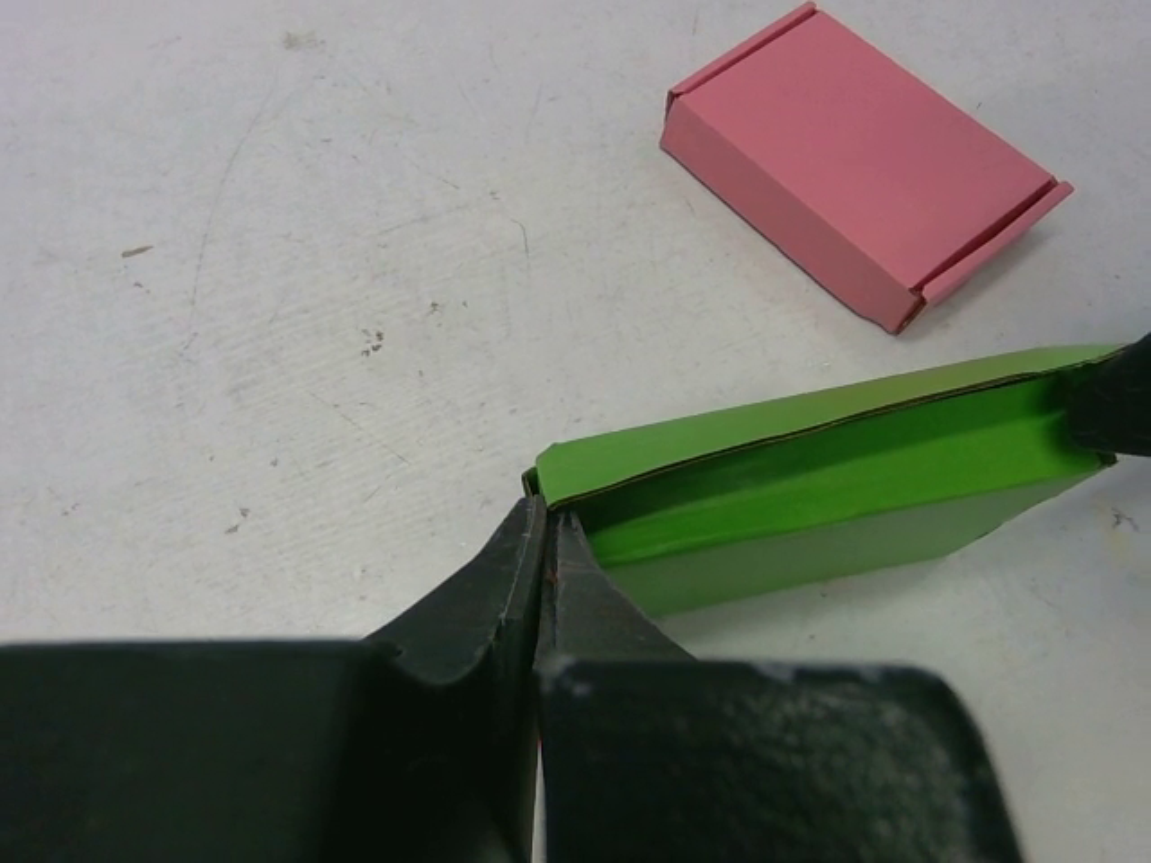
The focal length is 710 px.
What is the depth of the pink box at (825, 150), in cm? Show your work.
Real size ≈ 13.0 cm
Endpoints: (705, 66), (984, 263)
Size in the image = √((984 − 705)² + (263 − 66)²) = 342 px
Distance from the camera = focal length × real size ÷ size in the image = 710 × 13.0 ÷ 342 = 27.0 cm
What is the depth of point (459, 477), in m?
0.24
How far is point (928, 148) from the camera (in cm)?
26.2
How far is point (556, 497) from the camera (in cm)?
14.2
